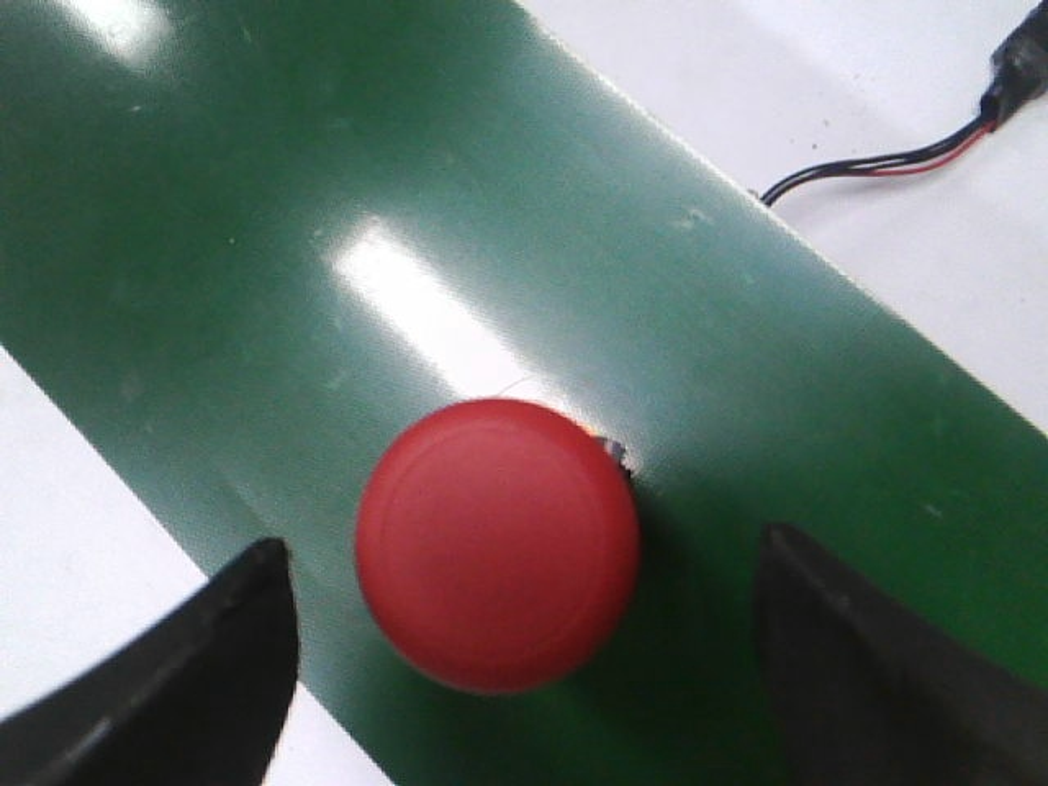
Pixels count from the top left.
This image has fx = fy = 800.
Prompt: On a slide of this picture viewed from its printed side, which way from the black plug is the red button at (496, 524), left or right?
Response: left

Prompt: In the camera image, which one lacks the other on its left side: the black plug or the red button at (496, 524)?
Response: the red button

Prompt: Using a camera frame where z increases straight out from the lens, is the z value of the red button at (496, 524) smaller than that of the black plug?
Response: yes

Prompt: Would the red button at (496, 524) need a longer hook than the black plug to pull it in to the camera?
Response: no

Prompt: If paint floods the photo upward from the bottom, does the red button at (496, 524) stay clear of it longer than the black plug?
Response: no

